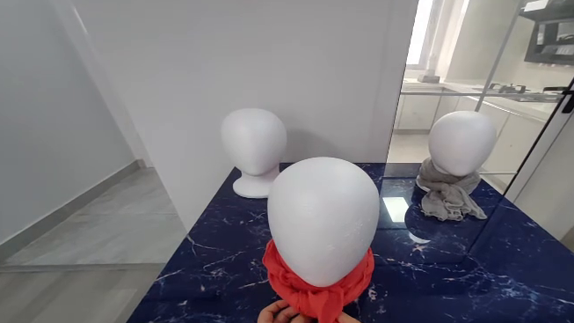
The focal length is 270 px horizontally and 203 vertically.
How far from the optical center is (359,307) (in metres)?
0.40

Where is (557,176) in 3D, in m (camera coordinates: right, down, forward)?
(1.260, 0.085, 1.081)

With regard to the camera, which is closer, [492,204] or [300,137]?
[492,204]

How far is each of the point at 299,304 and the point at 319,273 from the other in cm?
6.3

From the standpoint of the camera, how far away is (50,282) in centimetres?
145.3

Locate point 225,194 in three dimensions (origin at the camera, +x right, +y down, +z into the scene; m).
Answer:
(-0.162, 0.121, 0.768)

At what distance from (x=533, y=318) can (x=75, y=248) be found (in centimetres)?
210.8

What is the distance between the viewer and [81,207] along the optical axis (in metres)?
2.16

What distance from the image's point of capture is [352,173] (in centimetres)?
36.5

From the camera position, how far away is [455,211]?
59.5 cm

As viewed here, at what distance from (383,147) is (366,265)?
63.6cm

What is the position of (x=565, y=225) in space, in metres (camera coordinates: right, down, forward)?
(1.361, 0.409, 1.098)

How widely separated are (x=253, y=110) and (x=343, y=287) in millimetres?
526

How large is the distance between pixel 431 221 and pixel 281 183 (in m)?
0.43

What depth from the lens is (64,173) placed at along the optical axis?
78.78 inches

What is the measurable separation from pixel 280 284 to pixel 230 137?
1.491 ft

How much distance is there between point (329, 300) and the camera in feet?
1.07

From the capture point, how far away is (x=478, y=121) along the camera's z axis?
1.930 feet

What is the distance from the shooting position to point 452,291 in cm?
40.2
